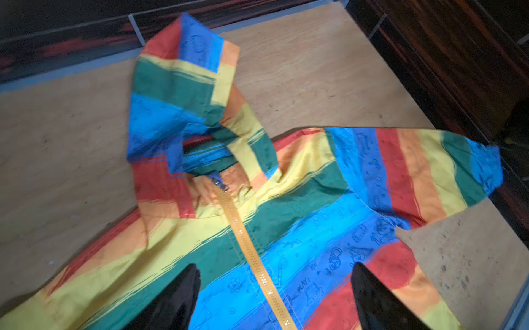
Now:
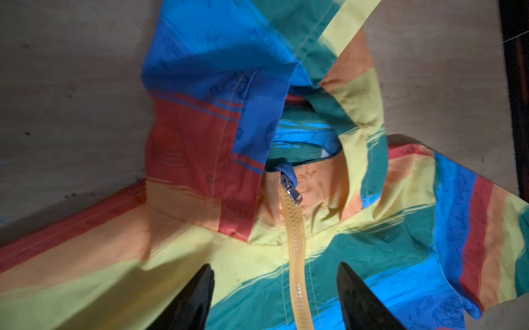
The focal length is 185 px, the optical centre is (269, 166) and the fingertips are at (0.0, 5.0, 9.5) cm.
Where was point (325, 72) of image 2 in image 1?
[220, 116]
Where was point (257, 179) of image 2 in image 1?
[184, 182]
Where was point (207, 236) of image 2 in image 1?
[174, 221]
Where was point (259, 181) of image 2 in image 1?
[186, 182]
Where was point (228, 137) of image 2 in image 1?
[165, 167]
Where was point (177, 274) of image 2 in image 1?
[163, 246]
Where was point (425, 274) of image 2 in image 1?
[346, 209]
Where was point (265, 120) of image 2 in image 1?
[177, 154]
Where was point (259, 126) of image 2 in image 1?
[176, 157]
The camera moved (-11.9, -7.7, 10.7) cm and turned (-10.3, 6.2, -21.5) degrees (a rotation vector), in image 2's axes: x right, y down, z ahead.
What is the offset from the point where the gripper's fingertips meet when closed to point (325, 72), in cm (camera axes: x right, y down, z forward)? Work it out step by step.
In image 1: (220, 116)
Lens distortion: small
With the camera's turn undone = (220, 116) rotated by (10.3, -6.2, 21.5) degrees = (225, 56)
Disparity in x = 225 − 325 = -100 px
Pixels from centre = 225 − 269 = -44 px
Depth = (focal length × move right − pixels from centre × move ahead) ÷ disparity = (185 × (-11.9) − (-44) × 10.7) ÷ (-100) = (-2201.5 − (-470.8)) ÷ (-100) = -1730.7 ÷ (-100) = 17.3 cm
Right of the camera ≈ 5.3 cm
Down from the camera ≈ -8.3 cm
From the fingertips = (right, down, depth) − fingertips = (5.3, -8.3, 17.3) − (0.0, 5.0, 9.5) = (5.3, -13.3, 7.8) cm
Is that point where the fingertips would close? no
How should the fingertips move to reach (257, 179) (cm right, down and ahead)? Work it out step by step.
In image 1: (184, 182)
Lens distortion: small
With the camera's turn undone = (184, 182) rotated by (10.3, -6.2, 21.5) degrees = (164, 111)
Disparity in x = 164 − 257 = -93 px
Pixels from centre = 164 − 269 = -105 px
Depth = (focal length × move right − pixels from centre × move ahead) ÷ disparity = (185 × (-11.9) − (-105) × 10.7) ÷ (-93) = (-2201.5 − (-1123.5)) ÷ (-93) = -1078 ÷ (-93) = 11.6 cm
Right of the camera = (x − centre x) × depth ÷ focal length = (257 − 269) × 11.6 ÷ 185 = -0.8 cm
Down from the camera = (y − centre y) × depth ÷ focal length = (179 − 166) × 11.6 ÷ 185 = 0.8 cm
From the fingertips = (right, down, depth) − fingertips = (-0.8, 0.8, 11.6) − (0.0, 5.0, 9.5) = (-0.8, -4.2, 2.1) cm
Is that point where the fingertips would close? no
